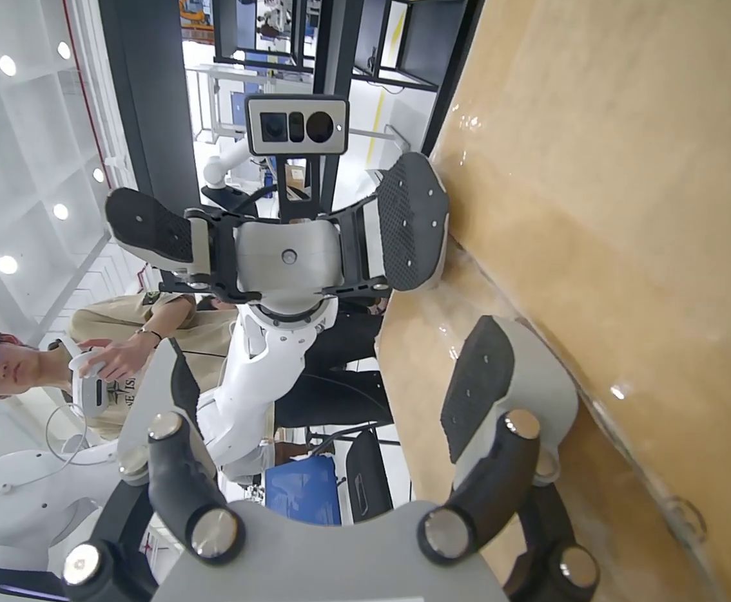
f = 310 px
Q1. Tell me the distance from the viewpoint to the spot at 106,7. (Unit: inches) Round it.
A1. About 14 inches

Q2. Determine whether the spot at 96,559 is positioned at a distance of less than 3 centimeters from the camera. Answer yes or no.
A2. No

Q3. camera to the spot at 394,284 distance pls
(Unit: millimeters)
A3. About 151 millimeters

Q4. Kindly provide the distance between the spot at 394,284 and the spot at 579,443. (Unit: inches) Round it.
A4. About 4 inches

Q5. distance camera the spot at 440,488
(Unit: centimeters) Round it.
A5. About 16 centimeters

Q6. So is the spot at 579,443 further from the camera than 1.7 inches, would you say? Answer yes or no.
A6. Yes

